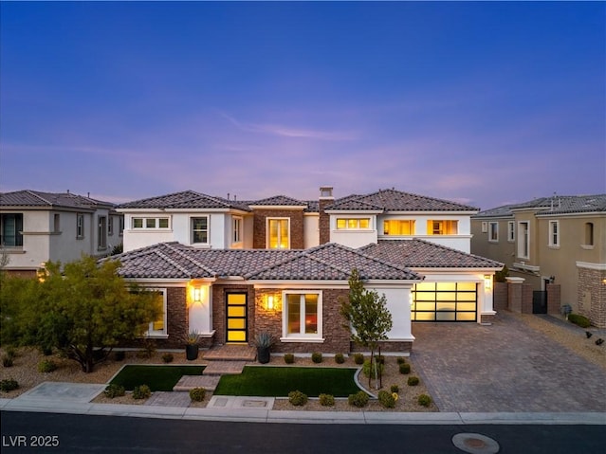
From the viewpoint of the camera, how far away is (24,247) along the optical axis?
25.0 metres

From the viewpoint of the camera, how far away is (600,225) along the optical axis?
796 inches

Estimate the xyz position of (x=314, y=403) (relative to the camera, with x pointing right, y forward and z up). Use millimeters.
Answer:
(361, 11187, -5634)

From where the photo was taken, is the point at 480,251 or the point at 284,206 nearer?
the point at 284,206

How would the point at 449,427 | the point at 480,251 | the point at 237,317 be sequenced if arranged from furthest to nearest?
the point at 480,251 → the point at 237,317 → the point at 449,427

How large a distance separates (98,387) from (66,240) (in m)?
19.2

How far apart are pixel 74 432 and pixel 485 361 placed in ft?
48.5

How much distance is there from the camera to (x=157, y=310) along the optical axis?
1379 cm

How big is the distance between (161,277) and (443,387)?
465 inches

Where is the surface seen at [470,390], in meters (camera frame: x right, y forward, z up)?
(5.79, 12.09, -5.63)

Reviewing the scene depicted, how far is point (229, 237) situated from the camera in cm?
2404

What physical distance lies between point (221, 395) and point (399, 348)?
787cm

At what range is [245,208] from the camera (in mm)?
26665

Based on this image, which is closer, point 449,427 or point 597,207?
point 449,427

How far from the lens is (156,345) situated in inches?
608

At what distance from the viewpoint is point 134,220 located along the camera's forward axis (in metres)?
23.8

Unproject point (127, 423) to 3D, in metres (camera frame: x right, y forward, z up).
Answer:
(-4.97, 9.91, -5.56)

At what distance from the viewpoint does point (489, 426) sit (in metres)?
9.96

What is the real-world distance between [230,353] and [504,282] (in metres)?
19.7

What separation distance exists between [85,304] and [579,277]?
87.2ft

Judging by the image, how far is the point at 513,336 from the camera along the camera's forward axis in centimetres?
1822

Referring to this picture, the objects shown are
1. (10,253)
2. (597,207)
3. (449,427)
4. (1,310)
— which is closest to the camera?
(449,427)

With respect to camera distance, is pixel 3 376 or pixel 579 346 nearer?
pixel 3 376
